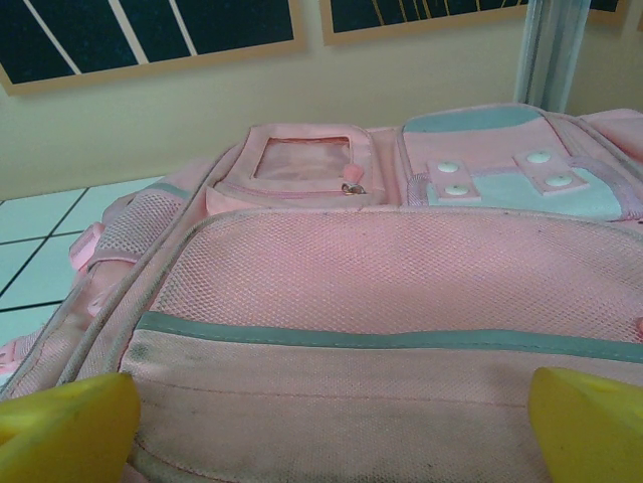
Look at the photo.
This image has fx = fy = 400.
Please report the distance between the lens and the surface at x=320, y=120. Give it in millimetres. 470
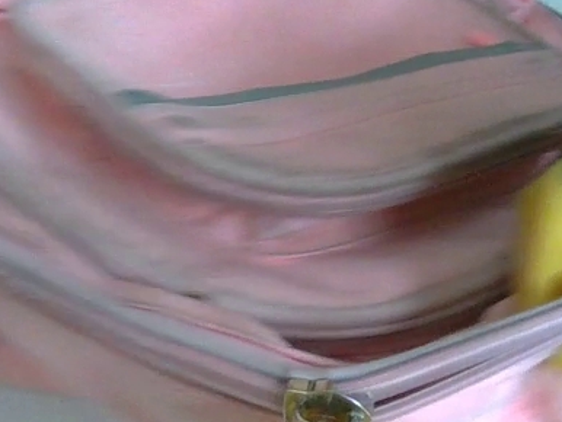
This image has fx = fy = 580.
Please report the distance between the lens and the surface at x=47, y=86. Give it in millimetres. 196
